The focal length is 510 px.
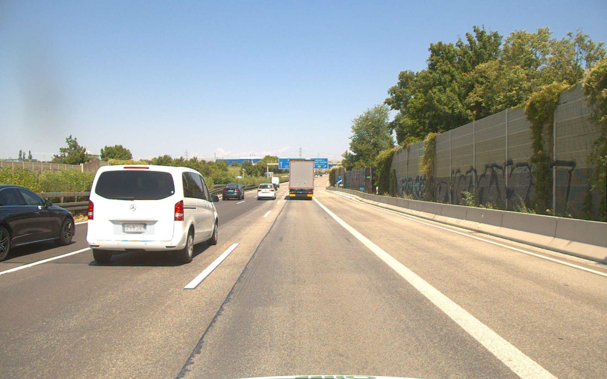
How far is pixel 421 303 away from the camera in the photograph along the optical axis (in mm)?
6818

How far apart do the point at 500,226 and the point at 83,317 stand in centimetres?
1415

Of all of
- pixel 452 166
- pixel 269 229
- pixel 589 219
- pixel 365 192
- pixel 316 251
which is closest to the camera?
pixel 316 251

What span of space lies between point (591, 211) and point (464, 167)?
12.2m

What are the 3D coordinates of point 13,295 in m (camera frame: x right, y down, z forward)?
(-4.07, 1.43, 7.03)

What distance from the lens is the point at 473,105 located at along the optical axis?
35354mm

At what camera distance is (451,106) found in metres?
35.1

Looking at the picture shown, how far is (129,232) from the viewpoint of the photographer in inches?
313

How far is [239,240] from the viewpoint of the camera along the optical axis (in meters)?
14.1

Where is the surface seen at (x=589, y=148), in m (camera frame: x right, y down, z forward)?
(8.43, -1.09, 15.33)

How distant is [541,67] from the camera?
2883 cm

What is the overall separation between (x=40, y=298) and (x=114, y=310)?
55.6 inches

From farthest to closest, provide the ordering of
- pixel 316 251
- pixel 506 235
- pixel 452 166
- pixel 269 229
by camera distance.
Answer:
1. pixel 452 166
2. pixel 269 229
3. pixel 506 235
4. pixel 316 251

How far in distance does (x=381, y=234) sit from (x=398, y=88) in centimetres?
3864

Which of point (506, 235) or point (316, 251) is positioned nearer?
point (316, 251)

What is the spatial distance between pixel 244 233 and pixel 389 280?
342 inches

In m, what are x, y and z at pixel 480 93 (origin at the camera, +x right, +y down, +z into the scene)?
(10.27, -5.31, 30.57)

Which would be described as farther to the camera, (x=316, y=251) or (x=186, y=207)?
(x=316, y=251)

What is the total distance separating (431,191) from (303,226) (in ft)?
53.1

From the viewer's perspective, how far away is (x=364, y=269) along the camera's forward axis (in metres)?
9.50

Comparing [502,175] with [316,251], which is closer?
[316,251]

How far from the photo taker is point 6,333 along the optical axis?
5.21 meters

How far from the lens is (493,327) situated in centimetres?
557
